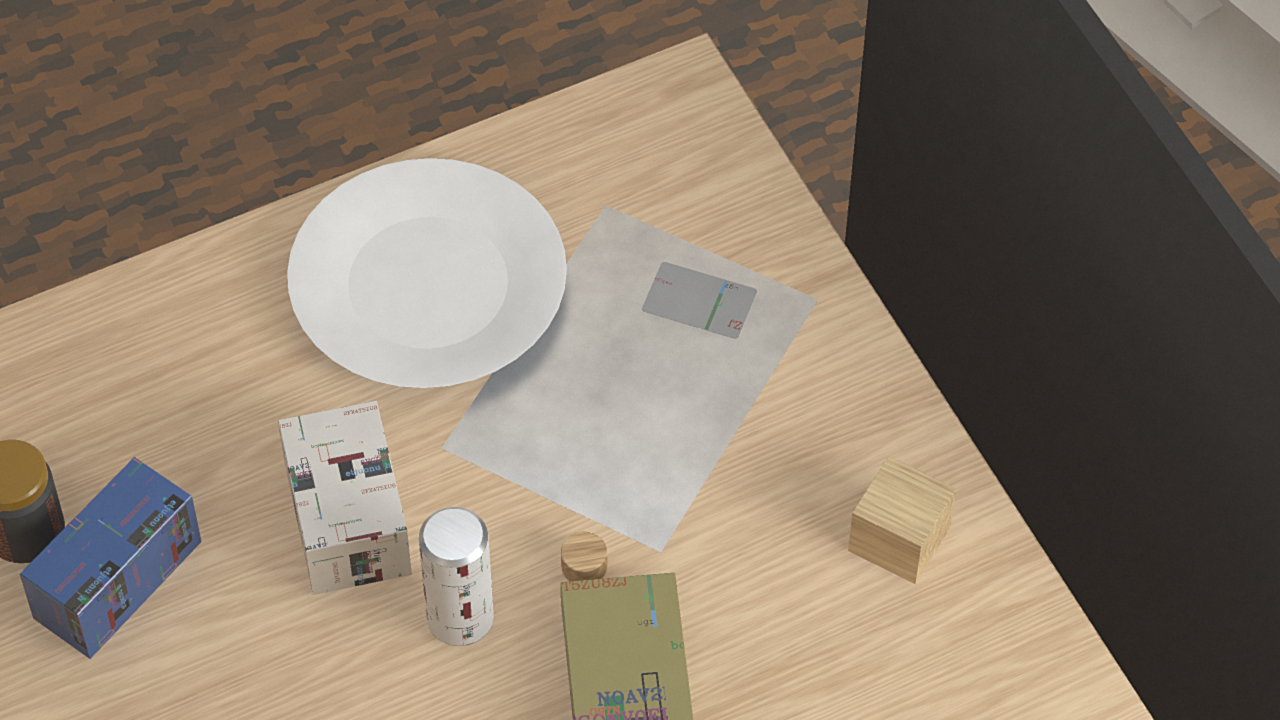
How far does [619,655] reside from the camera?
260.0 cm

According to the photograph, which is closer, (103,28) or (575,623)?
(575,623)

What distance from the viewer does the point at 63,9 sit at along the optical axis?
12.379 ft

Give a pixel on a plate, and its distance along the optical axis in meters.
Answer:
(427, 273), 2.837 meters

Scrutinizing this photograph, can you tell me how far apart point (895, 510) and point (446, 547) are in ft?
1.197

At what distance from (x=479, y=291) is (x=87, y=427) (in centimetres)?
34.6

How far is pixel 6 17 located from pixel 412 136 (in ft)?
1.614

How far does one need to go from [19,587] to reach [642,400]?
52.9cm

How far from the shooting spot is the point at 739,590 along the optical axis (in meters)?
2.675

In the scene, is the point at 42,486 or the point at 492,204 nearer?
the point at 42,486

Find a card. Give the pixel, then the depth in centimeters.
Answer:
(699,300), 282.7 centimeters

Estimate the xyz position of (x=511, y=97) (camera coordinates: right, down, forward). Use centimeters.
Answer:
(-14.2, -29.1, 370.8)

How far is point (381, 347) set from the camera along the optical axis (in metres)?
2.792

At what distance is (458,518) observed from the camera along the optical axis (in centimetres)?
255.5

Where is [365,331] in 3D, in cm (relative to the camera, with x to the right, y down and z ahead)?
(-23.0, -2.4, 280.3)

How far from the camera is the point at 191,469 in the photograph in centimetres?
273.5

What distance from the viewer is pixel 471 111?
3697mm

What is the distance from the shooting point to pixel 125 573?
260.9cm
